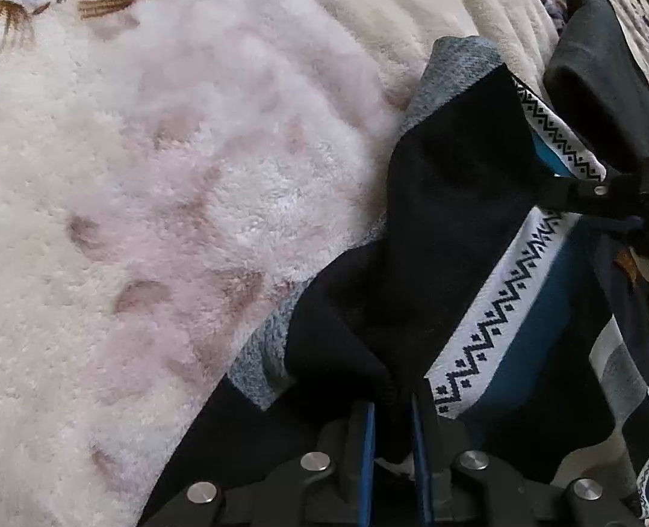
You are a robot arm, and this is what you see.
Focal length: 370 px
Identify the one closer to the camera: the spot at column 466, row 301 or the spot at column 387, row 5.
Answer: The spot at column 466, row 301
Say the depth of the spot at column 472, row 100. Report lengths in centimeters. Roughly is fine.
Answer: 15 cm
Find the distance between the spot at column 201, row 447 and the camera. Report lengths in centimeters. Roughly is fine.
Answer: 11 cm
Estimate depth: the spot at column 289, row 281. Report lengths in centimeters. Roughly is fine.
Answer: 13 cm
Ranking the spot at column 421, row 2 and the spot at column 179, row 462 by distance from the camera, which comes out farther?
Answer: The spot at column 421, row 2
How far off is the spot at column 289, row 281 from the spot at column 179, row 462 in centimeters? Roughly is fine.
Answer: 7 cm
